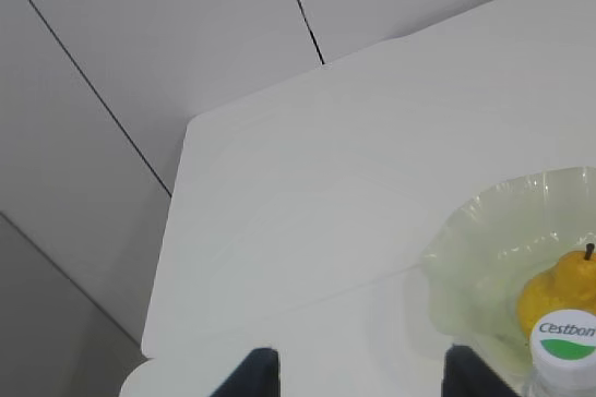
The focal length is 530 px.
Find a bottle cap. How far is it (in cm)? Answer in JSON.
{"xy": [571, 340], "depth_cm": 22.5}
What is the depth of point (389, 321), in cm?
50.2
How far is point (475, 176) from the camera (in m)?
0.619
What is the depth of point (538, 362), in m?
0.229
